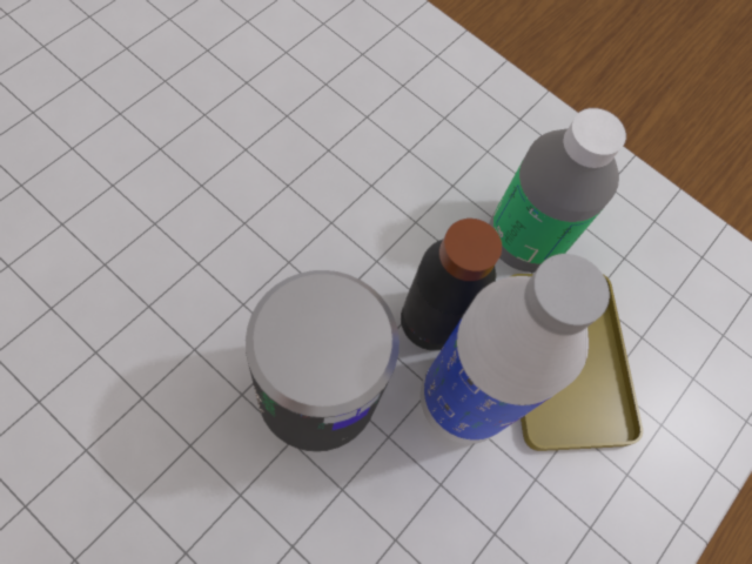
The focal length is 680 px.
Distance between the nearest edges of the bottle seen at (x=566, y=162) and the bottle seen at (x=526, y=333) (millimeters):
71 mm
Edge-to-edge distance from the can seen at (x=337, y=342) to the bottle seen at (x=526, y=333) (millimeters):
28 mm
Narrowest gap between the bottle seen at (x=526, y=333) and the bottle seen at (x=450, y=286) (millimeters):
4 mm
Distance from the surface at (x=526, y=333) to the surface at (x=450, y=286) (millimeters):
83 mm
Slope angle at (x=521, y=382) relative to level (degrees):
66°
